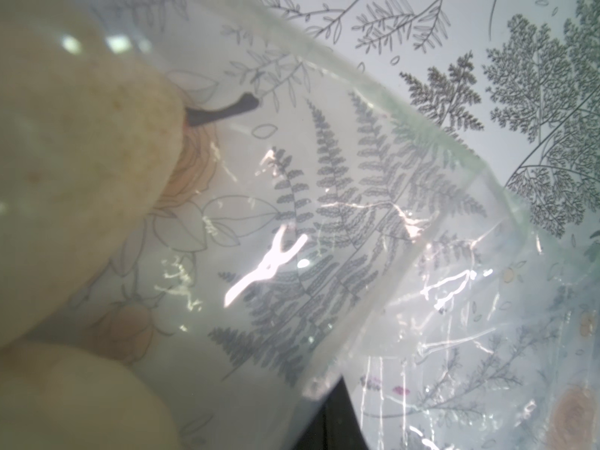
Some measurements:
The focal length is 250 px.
Based on this photo, what's the distance between pixel (560, 25) and pixel (180, 335)? (Unit: centimetres) Round it. Leave out the unit.

22

camera to pixel (525, 380) distance pls
(Unit: centimetres) Round it. Leave out the unit.

12

Pixel (243, 291) and pixel (480, 286): which is further from the camera?

pixel (480, 286)

I want to know how far pixel (560, 25) is from the camera. (Unit: centimetres) Round it. Leave out the unit.

12

Determine whether pixel (180, 335) is positioned at a distance of less than 17 centimeters from the camera.

yes

Estimate, in the real 3D scene, the distance from pixel (480, 286) to pixel (581, 309). (Unit: centimetres) Round it. Leave out the unit.

7

Is pixel (389, 273) at a shallower depth than pixel (581, 309)?

yes

